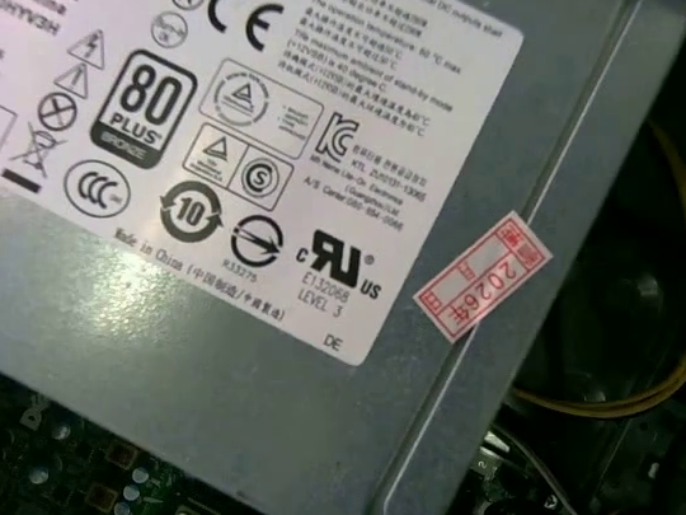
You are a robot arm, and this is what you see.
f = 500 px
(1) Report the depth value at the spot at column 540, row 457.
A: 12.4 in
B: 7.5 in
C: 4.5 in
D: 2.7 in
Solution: B: 7.5 in
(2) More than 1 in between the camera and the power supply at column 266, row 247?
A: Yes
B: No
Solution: A: Yes
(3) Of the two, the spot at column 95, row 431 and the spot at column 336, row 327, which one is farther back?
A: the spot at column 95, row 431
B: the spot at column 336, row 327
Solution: A: the spot at column 95, row 431
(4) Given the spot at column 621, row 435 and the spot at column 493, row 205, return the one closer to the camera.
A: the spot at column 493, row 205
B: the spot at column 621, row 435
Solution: A: the spot at column 493, row 205
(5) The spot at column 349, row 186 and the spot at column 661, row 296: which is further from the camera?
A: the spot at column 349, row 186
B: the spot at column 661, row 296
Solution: B: the spot at column 661, row 296
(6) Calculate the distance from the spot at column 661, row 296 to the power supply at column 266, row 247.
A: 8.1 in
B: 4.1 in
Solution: A: 8.1 in
